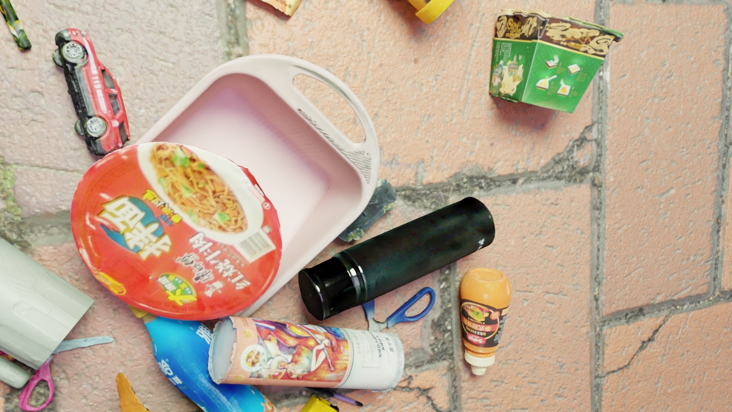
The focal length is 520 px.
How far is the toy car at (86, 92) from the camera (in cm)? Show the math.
Edge pixels: (72, 28), (111, 152)
True size parallel to the image plane ~ 12.6 cm
Size in pixels = sqrt((111 - 72)**2 + (152 - 28)**2) = 130 px
Depth = focal length * true size / size in pixels = 520 * 12.6 / 130 = 50.4 cm
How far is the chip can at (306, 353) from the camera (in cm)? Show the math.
Edge pixels: (209, 349), (404, 359)
True size parallel to the image plane ~ 21.8 cm
Size in pixels = sqrt((404 - 209)**2 + (359 - 349)**2) = 195 px
Depth = focal length * true size / size in pixels = 520 * 21.8 / 195 = 58.1 cm
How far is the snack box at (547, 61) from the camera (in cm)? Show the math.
Edge pixels: (498, 15), (622, 39)
True size parallel to the image plane ~ 15.6 cm
Size in pixels = sqrt((622 - 498)**2 + (39 - 15)**2) = 126 px
Depth = focal length * true size / size in pixels = 520 * 15.6 / 126 = 64.4 cm
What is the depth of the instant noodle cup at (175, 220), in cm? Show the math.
Edge pixels: (71, 230), (280, 230)
True size parallel to the image plane ~ 20.2 cm
Size in pixels = 280 - 71 = 209 px
Depth = focal length * true size / size in pixels = 520 * 20.2 / 209 = 50.3 cm
